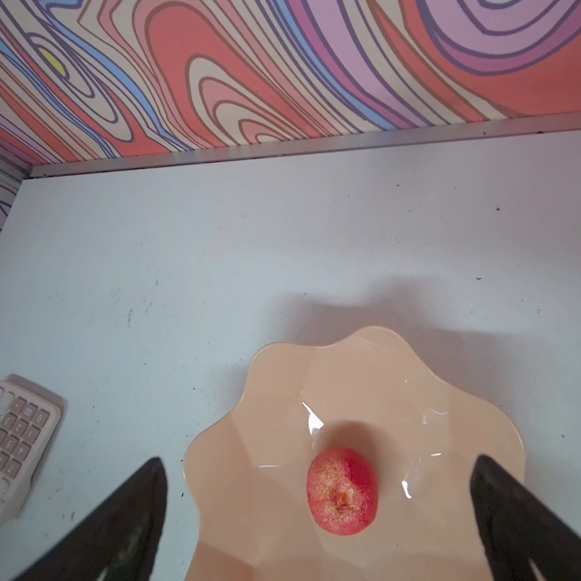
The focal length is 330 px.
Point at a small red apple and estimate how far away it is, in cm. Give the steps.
Position in the image: (340, 477)
Edge pixels: (306, 493), (378, 489)
Size in the image = √((378 - 306)² + (493 - 489)²) = 72 px
True size ≈ 5.3 cm
Depth = focal length × true size / size in the image = 330 × 5.3 / 72 = 24.3 cm
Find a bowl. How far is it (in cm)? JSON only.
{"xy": [356, 394], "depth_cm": 28.1}
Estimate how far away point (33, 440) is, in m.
0.36
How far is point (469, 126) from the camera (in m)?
0.37
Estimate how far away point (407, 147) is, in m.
0.37
